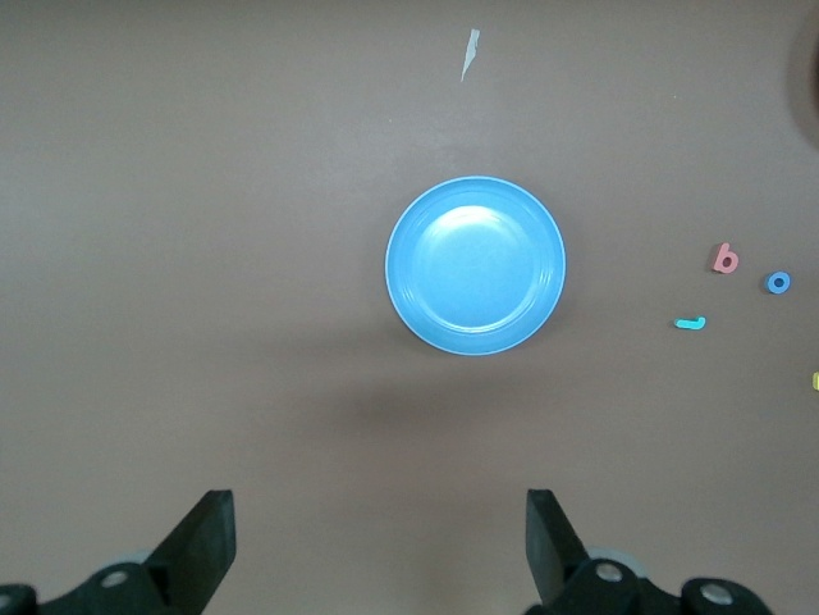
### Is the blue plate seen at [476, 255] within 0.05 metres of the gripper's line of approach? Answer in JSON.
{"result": false}

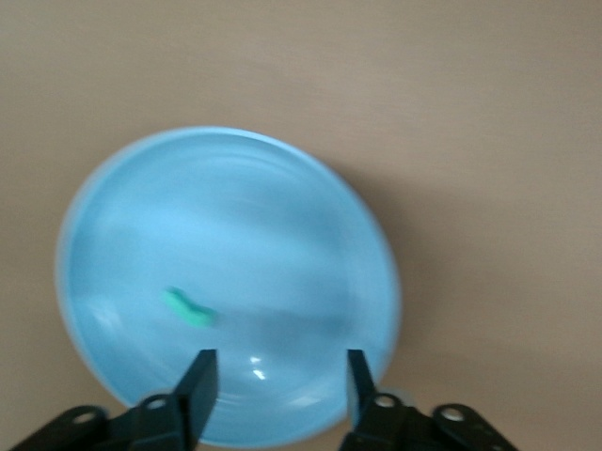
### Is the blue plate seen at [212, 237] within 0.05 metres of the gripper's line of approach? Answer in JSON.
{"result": false}

